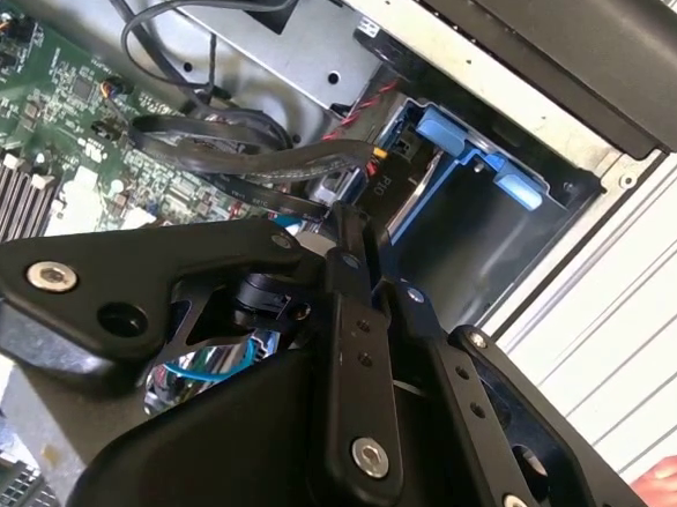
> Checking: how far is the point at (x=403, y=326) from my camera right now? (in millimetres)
It's roughly 111 mm from the lens.
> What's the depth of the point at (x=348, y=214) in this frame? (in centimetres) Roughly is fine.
Estimated at 15 cm.
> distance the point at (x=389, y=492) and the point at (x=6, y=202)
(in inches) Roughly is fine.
My estimate is 14 in.
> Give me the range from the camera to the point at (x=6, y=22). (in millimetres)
276 mm from the camera.
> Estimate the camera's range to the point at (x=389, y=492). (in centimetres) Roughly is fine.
Roughly 6 cm from the viewpoint.
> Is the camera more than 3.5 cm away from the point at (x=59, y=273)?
yep
